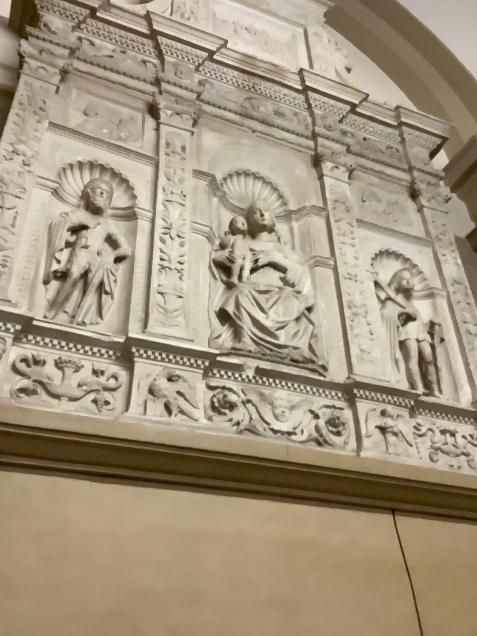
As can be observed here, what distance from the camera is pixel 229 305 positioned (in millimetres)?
2176

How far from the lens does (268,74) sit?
10.0 feet

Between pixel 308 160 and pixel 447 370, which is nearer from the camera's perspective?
pixel 447 370

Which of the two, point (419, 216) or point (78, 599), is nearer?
point (78, 599)

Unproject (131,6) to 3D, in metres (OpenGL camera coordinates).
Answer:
(-0.50, 1.45, -2.82)

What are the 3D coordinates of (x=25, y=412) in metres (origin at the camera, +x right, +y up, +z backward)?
(-0.53, -0.24, -1.52)

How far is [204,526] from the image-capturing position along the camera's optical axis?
161 cm

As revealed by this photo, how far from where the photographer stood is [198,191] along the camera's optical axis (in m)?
2.46

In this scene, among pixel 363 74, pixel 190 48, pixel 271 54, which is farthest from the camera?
pixel 363 74

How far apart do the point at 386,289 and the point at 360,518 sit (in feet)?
3.57

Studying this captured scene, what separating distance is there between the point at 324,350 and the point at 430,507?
25.1 inches

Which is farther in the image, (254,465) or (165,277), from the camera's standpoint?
(165,277)

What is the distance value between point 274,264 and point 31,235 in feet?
3.01

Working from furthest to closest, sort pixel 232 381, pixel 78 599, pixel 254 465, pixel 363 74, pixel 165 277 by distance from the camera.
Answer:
pixel 363 74 > pixel 165 277 > pixel 232 381 > pixel 254 465 > pixel 78 599

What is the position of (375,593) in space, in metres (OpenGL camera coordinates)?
(0.38, -0.78, -1.71)

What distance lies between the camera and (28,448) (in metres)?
1.50

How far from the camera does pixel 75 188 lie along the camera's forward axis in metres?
2.21

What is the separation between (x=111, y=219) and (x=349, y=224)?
43.0 inches

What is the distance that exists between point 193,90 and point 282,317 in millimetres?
1239

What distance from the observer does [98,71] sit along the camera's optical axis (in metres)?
2.60

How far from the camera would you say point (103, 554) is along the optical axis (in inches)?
57.8

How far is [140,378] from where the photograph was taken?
1.81m

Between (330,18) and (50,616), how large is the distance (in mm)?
3963
